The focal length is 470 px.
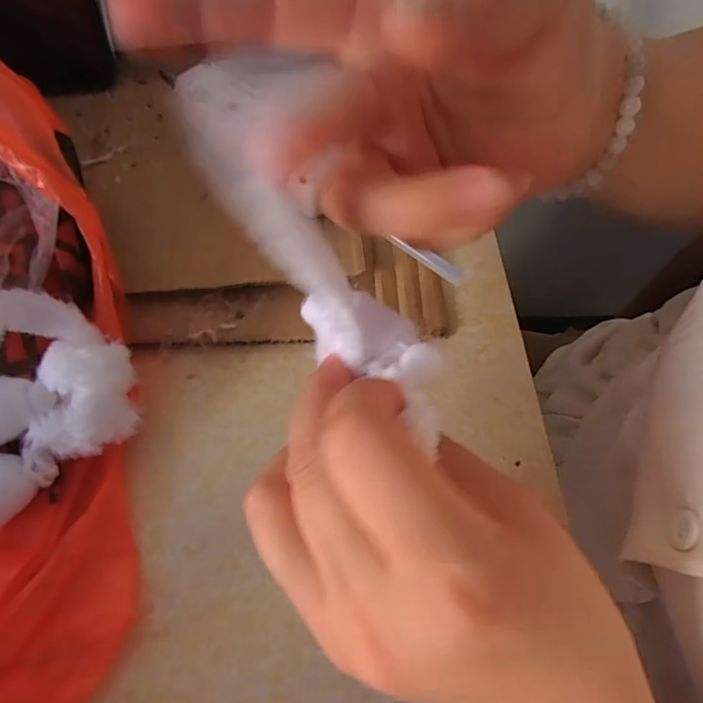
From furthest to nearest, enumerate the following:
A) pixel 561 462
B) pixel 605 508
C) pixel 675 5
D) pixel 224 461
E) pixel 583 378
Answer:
1. pixel 675 5
2. pixel 583 378
3. pixel 561 462
4. pixel 605 508
5. pixel 224 461

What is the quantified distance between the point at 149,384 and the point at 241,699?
0.137 m

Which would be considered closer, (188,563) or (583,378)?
(188,563)

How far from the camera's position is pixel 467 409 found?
0.716ft

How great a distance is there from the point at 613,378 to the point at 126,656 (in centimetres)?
27.5

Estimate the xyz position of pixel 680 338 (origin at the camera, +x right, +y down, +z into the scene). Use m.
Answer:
(0.121, -0.004, 0.180)

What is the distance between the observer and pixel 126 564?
0.176 m

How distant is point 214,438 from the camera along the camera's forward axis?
8.09 inches

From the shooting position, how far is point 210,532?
18.7 cm

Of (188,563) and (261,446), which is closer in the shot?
(188,563)

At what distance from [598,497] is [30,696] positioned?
0.813ft

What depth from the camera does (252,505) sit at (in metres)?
0.123

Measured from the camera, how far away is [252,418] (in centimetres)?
21.2

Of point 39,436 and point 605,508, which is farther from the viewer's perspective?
point 605,508

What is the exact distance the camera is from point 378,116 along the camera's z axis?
0.146 metres

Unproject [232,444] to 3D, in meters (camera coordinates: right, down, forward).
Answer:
(-0.054, 0.042, 0.205)

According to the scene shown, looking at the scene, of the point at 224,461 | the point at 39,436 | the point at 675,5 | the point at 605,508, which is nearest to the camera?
the point at 39,436

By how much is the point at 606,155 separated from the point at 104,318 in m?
0.208

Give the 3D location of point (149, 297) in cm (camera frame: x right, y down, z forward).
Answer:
(-9.9, -2.5, 22.6)

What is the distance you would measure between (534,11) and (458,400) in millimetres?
143

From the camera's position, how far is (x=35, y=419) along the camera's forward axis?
17.3 centimetres

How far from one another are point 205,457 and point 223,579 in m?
0.051

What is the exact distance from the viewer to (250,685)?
16.1cm
